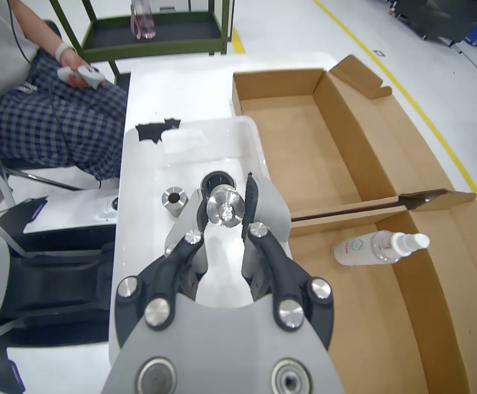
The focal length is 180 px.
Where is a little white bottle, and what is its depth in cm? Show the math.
Position in the image: (385, 246)
Endpoints: (380, 230), (381, 264)
Apparent size = √((381 - 380)² + (264 - 230)²) = 34 px
Physical size ≈ 4.0 cm
Distance = focal length · physical size / apparent size = 180 · 4.0 / 34 = 21.2 cm
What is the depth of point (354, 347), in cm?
23.5
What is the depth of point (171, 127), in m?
0.270
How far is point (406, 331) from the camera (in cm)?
24.2
